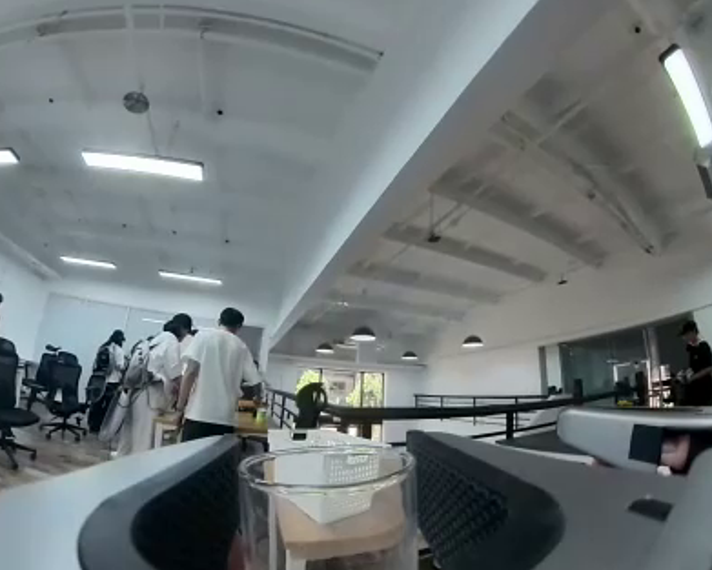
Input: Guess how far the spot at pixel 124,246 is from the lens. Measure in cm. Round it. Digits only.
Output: 498
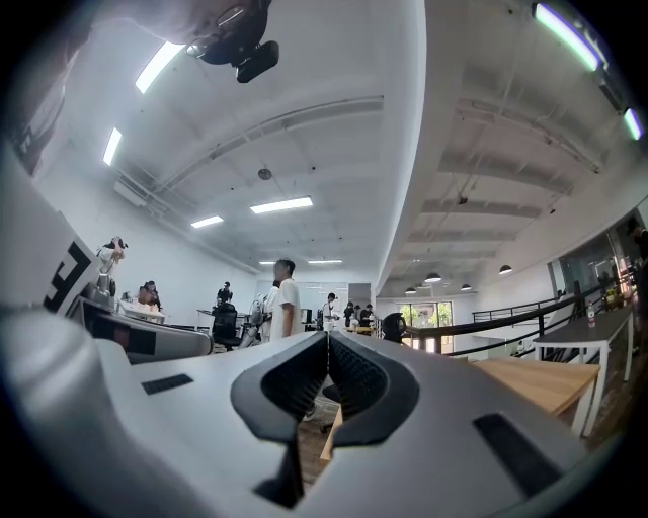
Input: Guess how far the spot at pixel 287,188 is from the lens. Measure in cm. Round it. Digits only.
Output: 337
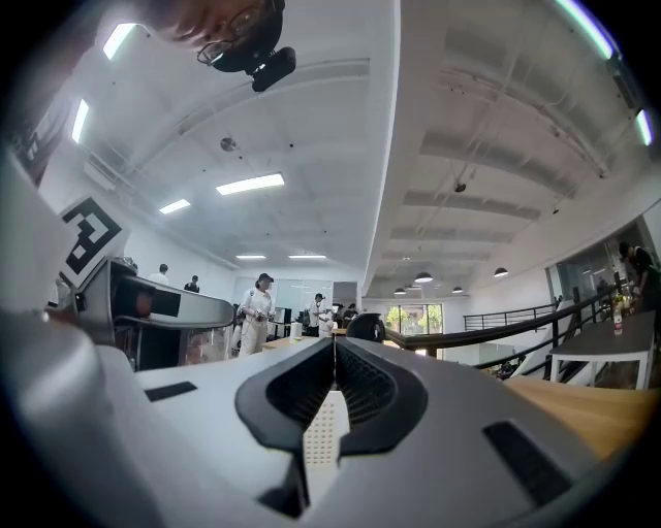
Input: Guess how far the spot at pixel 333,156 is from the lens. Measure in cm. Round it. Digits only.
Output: 252
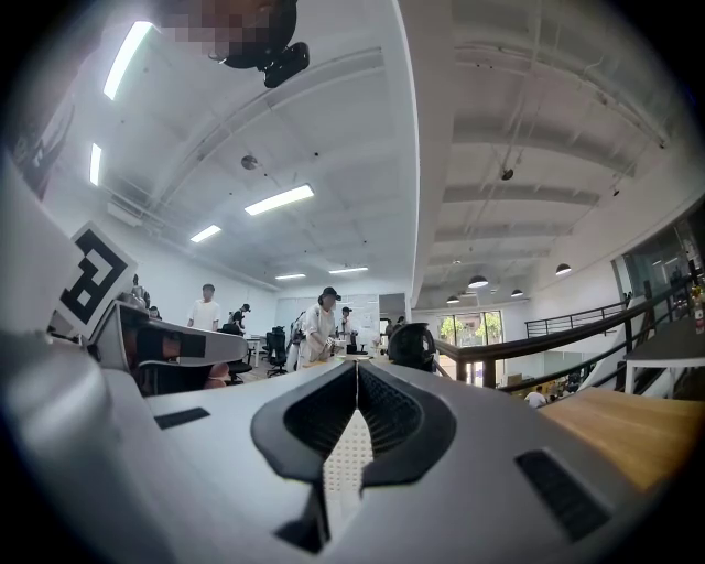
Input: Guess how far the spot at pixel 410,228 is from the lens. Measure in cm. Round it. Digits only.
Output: 434
